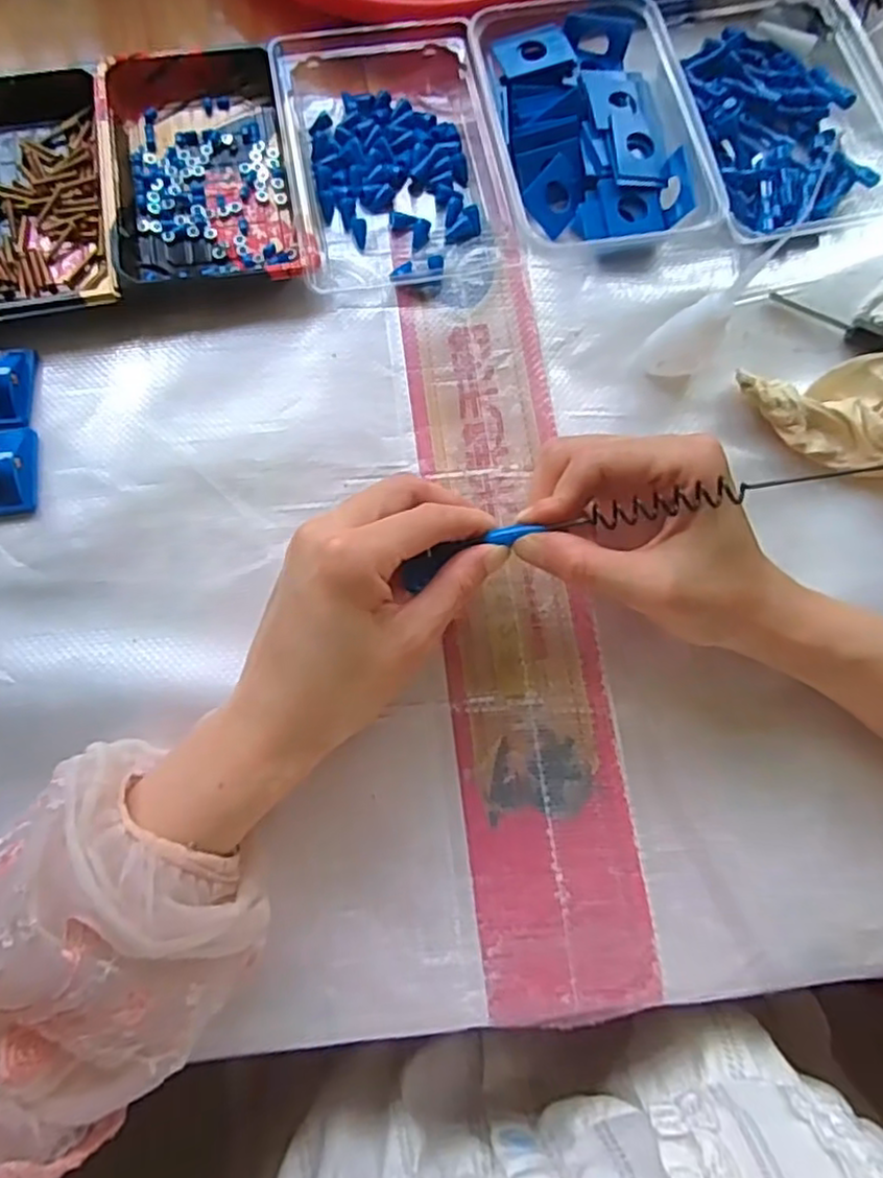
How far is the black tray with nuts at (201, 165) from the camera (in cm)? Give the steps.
Edge pixels: (201, 52), (201, 280)
Physical size: about 13.1 cm
Size in the image = 280 - 52 = 228 px
Focal length: about 710 px
Distance from the camera = focal length * physical size / size in the image = 710 * 13.1 / 228 = 40.8 cm
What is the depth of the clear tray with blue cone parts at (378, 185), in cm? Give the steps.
Edge pixels: (410, 27), (460, 309)
Physical size: about 16.8 cm
Size in the image = sqrt((460 - 410)^2 + (309 - 27)^2) = 286 px
Distance from the camera = focal length * physical size / size in the image = 710 * 16.8 / 286 = 41.7 cm
